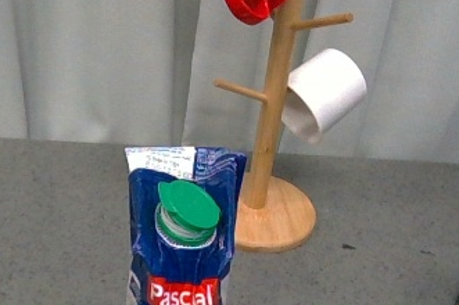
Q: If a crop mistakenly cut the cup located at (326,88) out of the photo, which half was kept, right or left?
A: left
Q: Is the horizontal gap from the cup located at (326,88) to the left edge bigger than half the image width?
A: yes
